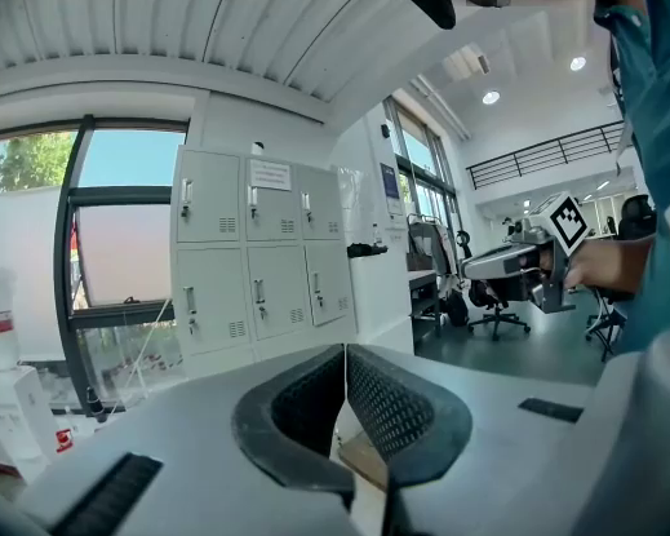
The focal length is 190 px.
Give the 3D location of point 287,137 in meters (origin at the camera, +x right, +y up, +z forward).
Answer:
(-0.441, 1.163, 1.508)

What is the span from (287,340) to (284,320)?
0.100m

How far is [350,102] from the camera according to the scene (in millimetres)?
1508

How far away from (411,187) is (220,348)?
3460 mm

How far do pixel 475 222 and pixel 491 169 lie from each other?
5.611 feet

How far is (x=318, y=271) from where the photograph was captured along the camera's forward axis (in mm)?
1082

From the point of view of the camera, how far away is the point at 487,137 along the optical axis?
13.295 feet

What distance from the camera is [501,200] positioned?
14.669 ft

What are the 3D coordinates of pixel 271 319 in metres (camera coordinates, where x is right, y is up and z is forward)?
(-0.303, -0.250, 0.909)

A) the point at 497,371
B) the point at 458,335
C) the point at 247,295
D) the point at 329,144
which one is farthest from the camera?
the point at 458,335

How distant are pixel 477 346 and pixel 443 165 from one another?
475.4cm

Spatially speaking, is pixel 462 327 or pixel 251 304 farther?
pixel 462 327

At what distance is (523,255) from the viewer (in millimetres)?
198

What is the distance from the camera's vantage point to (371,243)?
1414 mm

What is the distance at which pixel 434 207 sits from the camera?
368.8 cm

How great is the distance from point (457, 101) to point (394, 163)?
4.291 m

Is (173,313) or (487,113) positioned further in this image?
(487,113)

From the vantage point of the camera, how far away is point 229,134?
122.0cm

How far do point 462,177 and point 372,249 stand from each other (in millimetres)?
5386

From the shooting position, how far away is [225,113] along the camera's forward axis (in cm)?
118.7

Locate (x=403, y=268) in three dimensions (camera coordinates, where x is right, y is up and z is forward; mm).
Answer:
(533, -4, 1468)

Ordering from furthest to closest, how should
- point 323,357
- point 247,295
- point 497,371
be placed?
point 497,371, point 247,295, point 323,357

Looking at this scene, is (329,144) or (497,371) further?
(329,144)
